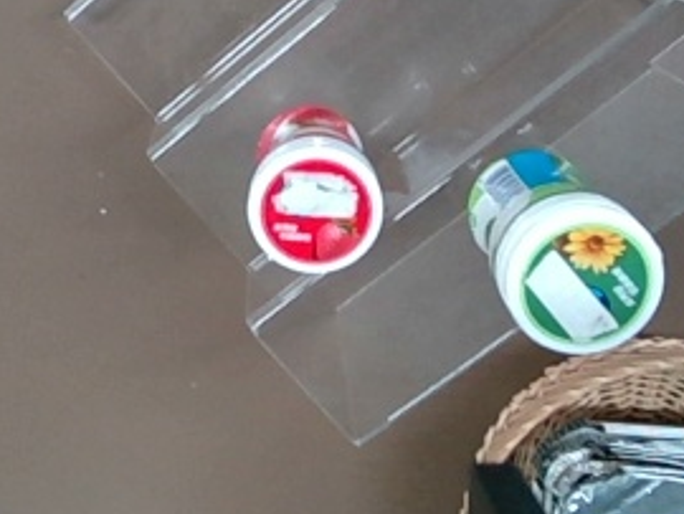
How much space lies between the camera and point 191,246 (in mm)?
579

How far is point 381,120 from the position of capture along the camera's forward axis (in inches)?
21.70

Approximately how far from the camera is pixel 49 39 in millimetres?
528

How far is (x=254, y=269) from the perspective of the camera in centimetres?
58.5

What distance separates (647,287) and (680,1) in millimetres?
129

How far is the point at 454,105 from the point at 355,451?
0.756ft

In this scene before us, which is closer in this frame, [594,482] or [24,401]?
[594,482]

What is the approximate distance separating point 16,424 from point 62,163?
17.6cm

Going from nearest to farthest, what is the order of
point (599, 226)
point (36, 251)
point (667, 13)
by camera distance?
point (599, 226), point (667, 13), point (36, 251)

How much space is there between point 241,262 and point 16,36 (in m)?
0.18

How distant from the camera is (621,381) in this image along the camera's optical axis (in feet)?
2.01

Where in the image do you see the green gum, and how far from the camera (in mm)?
[576,264], 344 mm

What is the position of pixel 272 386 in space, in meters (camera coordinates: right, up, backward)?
(-0.044, -0.078, -0.616)

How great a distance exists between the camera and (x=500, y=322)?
44.8cm

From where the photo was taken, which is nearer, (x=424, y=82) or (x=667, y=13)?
(x=667, y=13)

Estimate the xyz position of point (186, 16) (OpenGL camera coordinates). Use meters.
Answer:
(-0.087, 0.134, -0.528)

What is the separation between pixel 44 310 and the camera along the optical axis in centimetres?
58.9

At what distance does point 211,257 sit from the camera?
58.3 centimetres
